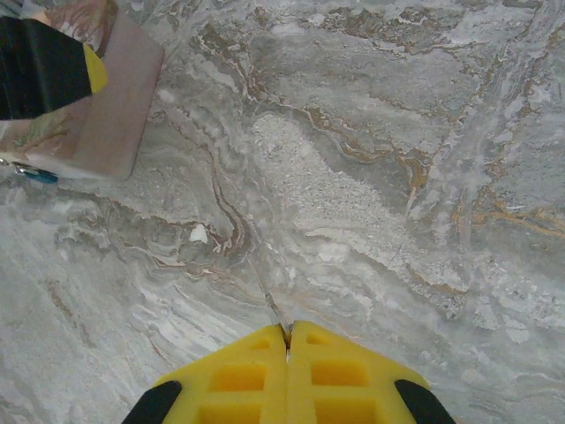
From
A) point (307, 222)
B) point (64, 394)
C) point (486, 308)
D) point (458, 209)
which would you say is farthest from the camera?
point (64, 394)

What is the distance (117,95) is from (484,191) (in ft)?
1.17

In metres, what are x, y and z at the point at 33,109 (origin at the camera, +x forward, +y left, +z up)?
(0.235, 0.173, 0.071)

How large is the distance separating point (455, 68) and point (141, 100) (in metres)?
0.32

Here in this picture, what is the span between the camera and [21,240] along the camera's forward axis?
454mm

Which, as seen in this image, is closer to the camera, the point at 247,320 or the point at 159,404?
the point at 159,404

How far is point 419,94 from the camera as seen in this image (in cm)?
26.7

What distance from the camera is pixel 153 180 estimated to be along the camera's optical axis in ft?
1.22

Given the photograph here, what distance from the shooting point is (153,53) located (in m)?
0.40

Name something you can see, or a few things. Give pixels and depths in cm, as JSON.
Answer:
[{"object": "key", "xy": [272, 306], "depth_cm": 27.7}]

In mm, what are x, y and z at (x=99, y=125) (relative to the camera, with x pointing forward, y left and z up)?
(348, 187, 88)

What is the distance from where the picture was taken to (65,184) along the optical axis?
1.446 feet

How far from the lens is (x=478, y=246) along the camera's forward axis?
0.23 m

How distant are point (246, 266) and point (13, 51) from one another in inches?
8.72

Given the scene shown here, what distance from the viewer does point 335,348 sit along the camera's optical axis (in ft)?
0.25

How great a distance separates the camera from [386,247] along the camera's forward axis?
250mm
